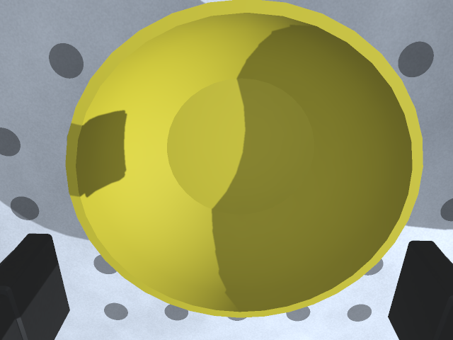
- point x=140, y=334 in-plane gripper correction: 47 mm left, then 99 mm down
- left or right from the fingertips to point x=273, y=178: Right
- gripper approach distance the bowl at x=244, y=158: 60 mm
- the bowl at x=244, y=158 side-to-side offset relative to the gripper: 5 mm right
